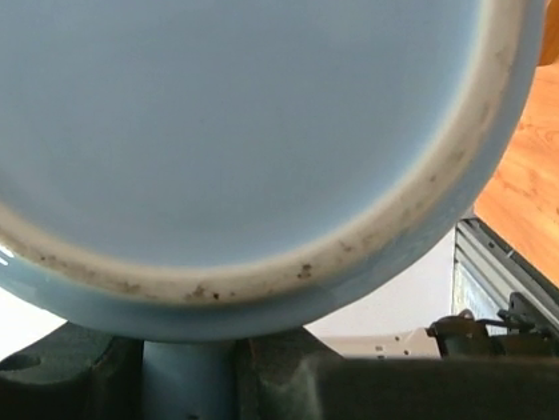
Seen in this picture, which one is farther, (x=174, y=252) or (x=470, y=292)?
(x=470, y=292)

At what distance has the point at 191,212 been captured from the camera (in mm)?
71

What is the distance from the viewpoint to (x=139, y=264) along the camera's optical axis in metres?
0.07

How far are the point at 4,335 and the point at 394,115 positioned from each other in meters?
1.00

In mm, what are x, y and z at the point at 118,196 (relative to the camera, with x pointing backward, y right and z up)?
(-70, -22, 2)

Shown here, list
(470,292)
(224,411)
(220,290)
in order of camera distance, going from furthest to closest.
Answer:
(470,292) → (224,411) → (220,290)

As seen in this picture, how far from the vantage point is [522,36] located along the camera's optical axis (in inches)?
2.98

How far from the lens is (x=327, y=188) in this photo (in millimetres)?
72

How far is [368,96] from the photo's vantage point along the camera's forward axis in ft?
0.24

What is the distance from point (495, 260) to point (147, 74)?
789mm

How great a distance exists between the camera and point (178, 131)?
0.07 m

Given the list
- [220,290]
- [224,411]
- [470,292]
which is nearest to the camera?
[220,290]

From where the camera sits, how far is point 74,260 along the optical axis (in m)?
0.07

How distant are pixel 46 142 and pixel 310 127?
3.7 cm

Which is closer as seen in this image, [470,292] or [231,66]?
[231,66]

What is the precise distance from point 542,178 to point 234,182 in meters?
0.65

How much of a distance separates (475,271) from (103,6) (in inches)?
34.00

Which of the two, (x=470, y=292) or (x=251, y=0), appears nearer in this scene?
(x=251, y=0)

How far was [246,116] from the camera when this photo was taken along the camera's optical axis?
0.07 metres

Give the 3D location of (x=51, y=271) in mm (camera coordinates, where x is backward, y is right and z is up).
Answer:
(-66, -30, -8)

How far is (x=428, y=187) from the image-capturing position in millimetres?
72

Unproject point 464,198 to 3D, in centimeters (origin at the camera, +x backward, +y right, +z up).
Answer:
(-7.7, 2.6, 0.2)
